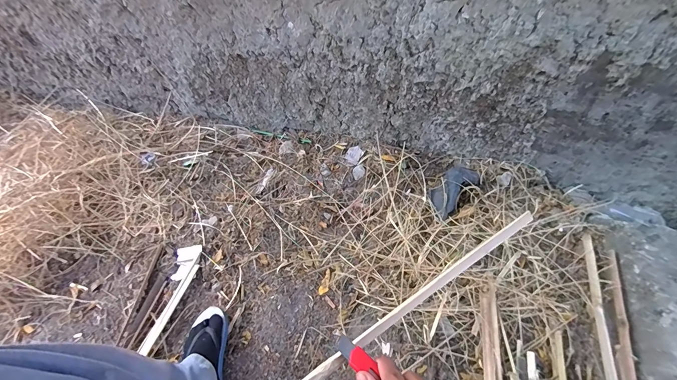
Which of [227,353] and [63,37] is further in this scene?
[63,37]

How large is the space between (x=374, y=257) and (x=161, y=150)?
87.7cm

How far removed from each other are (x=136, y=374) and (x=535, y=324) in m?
0.877

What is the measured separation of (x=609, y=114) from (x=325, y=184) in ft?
2.746

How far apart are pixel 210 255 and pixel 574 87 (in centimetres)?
111.1

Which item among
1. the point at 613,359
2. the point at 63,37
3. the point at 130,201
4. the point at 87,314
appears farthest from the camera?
the point at 63,37

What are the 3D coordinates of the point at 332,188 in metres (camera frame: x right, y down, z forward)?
(-0.019, -0.004, 1.025)

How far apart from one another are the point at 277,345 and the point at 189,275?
32.3 centimetres

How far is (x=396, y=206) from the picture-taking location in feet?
3.180

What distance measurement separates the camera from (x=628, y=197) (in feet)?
3.374

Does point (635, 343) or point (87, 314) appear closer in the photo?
point (635, 343)

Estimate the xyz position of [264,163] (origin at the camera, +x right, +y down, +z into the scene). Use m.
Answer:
(-0.271, -0.098, 1.124)

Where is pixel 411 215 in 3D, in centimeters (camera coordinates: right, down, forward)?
(22.6, 7.8, 95.0)

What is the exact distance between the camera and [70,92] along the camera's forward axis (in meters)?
1.272

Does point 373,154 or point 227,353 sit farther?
point 373,154

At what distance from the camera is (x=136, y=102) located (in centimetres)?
124.6

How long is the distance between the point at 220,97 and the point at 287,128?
0.873 ft

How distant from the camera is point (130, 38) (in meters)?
1.030

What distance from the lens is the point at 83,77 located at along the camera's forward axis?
3.986ft

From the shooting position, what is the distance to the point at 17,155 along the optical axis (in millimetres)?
1041

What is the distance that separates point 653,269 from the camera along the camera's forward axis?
0.758m

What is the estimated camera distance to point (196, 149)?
110.4 centimetres

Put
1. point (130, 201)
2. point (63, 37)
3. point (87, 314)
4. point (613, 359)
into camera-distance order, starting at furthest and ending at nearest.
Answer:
point (63, 37) → point (130, 201) → point (87, 314) → point (613, 359)
